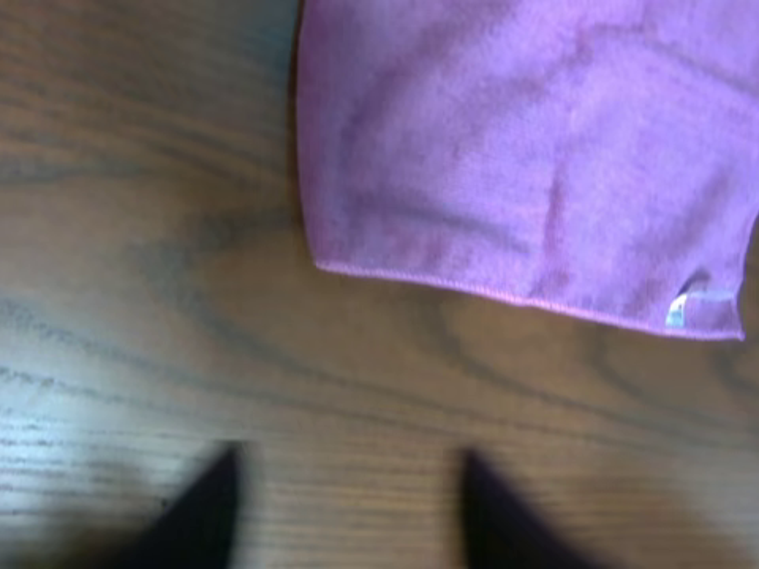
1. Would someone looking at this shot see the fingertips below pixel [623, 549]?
no
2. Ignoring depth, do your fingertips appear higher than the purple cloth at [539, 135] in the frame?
no
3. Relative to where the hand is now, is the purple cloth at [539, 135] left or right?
right
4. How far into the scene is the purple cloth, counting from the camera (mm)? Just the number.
235
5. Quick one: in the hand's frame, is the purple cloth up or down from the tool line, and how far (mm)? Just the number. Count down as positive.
-31
